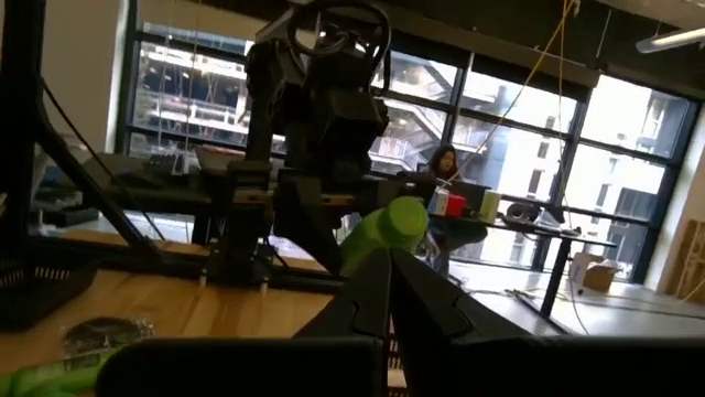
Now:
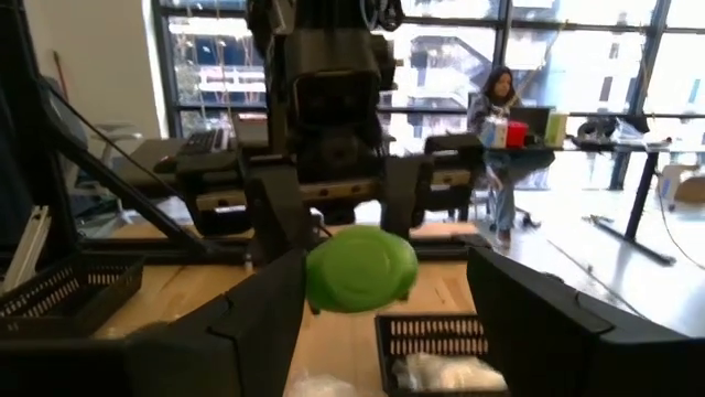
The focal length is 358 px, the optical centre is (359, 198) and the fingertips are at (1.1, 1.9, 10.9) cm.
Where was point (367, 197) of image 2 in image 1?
[351, 210]
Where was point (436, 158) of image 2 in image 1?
[405, 187]
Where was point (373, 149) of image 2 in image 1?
[365, 175]
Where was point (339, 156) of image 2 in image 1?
[343, 175]
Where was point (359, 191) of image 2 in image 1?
[350, 203]
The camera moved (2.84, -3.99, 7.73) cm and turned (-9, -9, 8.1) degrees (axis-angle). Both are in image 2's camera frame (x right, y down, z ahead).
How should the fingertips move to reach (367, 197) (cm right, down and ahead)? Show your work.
In image 1: (351, 210)
Lens distortion: small
Corrected for the turn = (351, 210) rotated by (9, 9, -8.1) degrees = (405, 150)
Parallax in y = 150 - 197 = -47 px
Pixels from centre = 150 - 198 = -48 px
Depth = (focal length · move down - pixels from centre · move ahead) / parallax = (358 · (-3.99) - (-48) · 7.73) / (-47) = (-1428.42 - (-371.04)) / (-47) = -1057.38 / (-47) = 22.5 cm
Right of the camera = (x - centre x) · depth / focal length = (367 - 359) · 22.5 / 358 = 0.5 cm
Down from the camera = (y - centre y) · depth / focal length = (197 - 198) · 22.5 / 358 = -0.1 cm
From the fingertips = (right, down, depth) - fingertips = (0.5, -0.1, 22.5) - (1.1, 1.9, 10.9) = (-0.6, -2.0, 11.6) cm
Between the fingers? no
